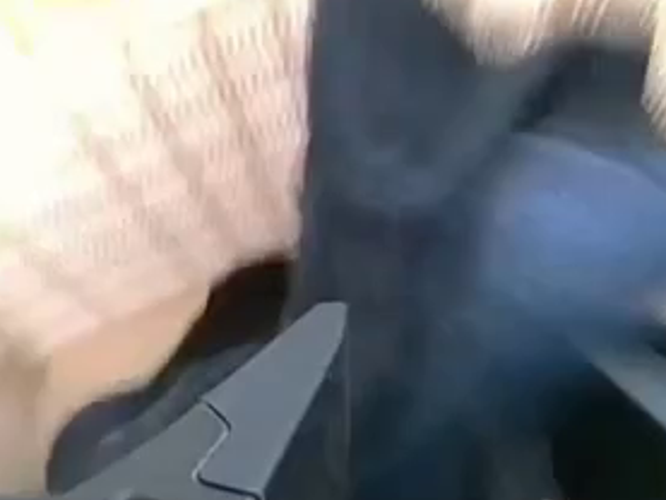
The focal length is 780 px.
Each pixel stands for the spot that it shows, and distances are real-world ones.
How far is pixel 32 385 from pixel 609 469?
12.02 inches

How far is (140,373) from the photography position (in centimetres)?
34.7

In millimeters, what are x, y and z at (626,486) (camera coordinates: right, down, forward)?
(29, 23, 77)

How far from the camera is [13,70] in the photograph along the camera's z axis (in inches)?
8.41

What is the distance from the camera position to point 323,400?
81 mm

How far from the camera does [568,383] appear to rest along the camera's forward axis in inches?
3.56

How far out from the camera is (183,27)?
0.741 ft

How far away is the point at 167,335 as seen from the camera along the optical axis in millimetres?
352

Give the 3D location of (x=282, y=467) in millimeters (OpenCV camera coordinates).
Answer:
(-4, 18, 65)

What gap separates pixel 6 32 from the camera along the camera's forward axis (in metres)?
0.202

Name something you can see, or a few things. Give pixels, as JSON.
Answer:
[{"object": "navy garment", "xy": [431, 417]}]

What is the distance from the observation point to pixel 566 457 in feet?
0.308
